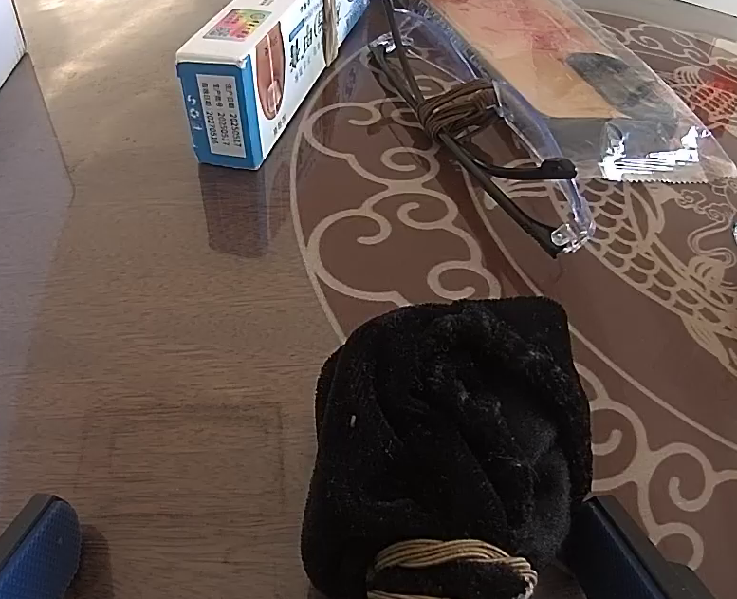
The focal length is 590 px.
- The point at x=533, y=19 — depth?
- Approximately 0.243 m
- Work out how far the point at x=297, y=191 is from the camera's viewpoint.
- Approximately 0.171 m
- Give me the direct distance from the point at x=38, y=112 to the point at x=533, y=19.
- Approximately 0.220 m
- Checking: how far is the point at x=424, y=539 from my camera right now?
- Approximately 0.078 m
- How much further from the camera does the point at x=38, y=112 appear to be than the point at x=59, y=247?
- Approximately 0.047 m
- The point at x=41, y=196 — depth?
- Approximately 0.167 m
